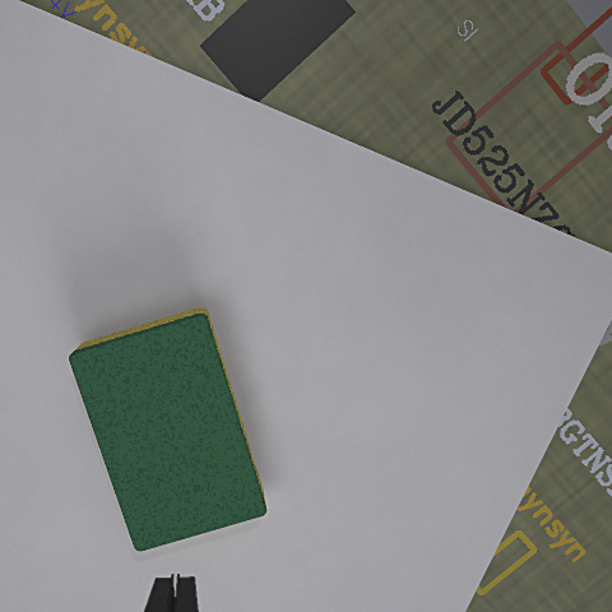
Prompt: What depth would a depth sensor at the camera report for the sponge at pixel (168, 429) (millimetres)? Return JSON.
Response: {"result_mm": 299}

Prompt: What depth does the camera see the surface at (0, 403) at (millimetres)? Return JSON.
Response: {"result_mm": 323}

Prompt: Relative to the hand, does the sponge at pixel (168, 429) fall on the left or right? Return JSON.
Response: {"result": "left"}

